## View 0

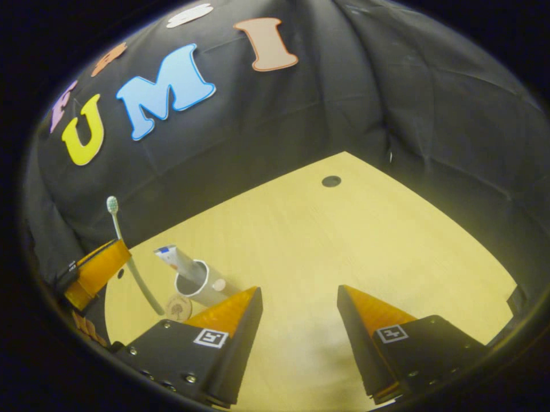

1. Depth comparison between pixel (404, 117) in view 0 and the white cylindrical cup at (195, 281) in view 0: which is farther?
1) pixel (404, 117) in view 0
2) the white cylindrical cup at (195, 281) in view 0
1) pixel (404, 117) in view 0
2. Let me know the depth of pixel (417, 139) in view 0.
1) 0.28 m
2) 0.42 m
2) 0.42 m
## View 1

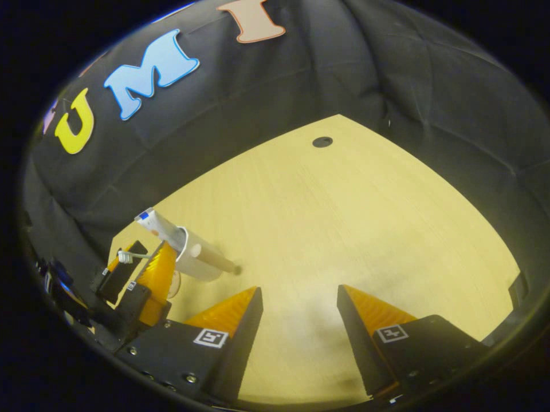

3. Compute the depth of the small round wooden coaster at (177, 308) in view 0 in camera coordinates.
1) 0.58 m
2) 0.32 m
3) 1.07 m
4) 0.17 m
2) 0.32 m
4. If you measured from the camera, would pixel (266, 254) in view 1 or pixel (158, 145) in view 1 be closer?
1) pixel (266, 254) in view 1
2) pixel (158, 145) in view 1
1) pixel (266, 254) in view 1
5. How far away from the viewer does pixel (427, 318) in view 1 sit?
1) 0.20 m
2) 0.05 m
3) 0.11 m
2) 0.05 m
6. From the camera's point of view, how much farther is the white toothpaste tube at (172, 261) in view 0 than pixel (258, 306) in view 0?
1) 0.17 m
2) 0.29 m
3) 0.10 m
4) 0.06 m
3) 0.10 m
